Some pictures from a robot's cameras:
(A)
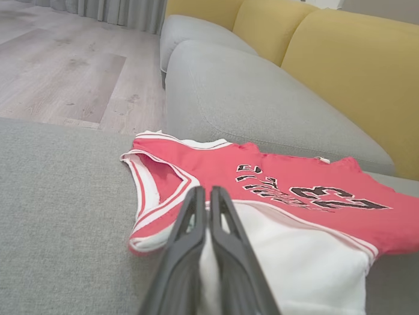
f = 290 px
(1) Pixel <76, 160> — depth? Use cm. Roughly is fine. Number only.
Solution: 34
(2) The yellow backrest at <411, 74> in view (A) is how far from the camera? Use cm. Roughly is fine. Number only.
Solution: 86
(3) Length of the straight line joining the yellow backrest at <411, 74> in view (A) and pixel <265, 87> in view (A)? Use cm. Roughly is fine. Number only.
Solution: 42
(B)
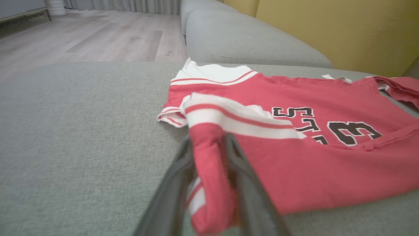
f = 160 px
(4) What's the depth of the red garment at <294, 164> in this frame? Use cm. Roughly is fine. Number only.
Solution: 14
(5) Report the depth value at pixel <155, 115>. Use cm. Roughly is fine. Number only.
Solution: 20
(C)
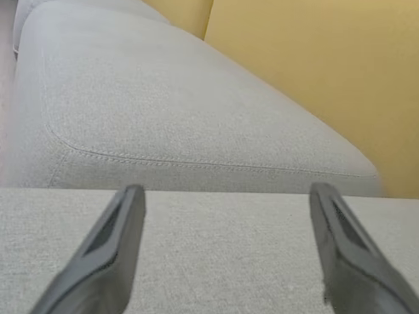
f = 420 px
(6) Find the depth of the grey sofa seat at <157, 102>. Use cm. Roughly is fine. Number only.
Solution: 60
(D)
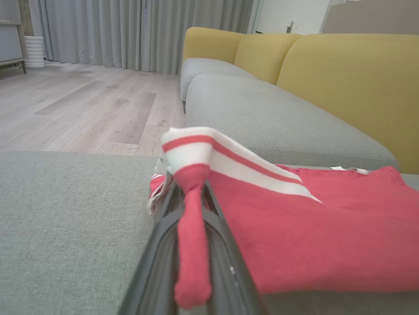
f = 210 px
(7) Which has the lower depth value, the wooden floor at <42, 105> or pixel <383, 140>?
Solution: pixel <383, 140>
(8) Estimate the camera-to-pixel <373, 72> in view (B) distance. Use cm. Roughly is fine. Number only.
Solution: 62
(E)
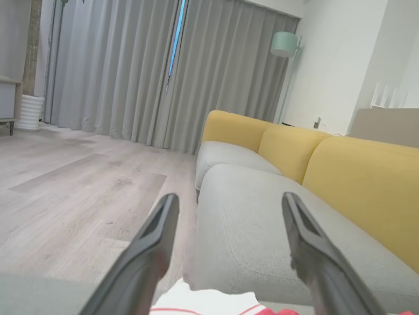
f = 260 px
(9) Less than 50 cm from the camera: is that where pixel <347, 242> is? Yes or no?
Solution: no
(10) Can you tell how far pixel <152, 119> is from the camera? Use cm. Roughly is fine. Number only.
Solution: 363
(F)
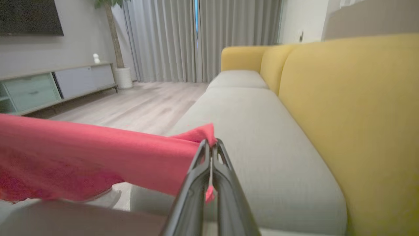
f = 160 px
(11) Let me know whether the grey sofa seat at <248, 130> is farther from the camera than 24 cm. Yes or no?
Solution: yes
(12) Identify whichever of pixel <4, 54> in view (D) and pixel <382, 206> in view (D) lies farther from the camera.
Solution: pixel <4, 54> in view (D)
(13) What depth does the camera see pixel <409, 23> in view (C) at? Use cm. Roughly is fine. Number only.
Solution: 75
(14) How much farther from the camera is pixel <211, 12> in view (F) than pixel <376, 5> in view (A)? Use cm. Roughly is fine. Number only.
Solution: 142
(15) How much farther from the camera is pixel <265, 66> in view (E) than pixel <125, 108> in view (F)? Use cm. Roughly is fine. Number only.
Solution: 161
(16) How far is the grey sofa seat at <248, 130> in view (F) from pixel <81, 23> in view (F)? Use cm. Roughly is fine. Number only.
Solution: 314
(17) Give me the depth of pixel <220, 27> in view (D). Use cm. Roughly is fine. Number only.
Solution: 324
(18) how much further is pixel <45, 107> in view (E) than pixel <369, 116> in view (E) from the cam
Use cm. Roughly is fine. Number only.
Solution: 190
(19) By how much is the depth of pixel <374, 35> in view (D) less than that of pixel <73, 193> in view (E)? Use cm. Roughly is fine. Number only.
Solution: 63
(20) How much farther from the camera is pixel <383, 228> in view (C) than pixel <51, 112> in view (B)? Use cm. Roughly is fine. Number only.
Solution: 19
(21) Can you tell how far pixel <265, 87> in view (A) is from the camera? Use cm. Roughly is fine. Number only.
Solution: 95
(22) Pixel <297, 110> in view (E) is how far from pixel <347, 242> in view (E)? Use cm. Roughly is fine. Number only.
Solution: 237
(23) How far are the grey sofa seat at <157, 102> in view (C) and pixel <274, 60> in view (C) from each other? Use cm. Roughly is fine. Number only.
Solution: 61
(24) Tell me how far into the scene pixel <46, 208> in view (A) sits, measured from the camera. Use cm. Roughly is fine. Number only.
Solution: 26
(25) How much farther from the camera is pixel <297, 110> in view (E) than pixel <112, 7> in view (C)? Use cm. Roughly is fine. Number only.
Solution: 138
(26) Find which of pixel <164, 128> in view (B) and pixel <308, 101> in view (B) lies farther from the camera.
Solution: pixel <308, 101> in view (B)
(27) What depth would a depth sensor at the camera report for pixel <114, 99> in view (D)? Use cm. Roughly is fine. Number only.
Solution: 179
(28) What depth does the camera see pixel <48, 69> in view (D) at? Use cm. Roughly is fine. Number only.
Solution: 246
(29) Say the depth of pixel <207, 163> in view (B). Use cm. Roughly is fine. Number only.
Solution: 8
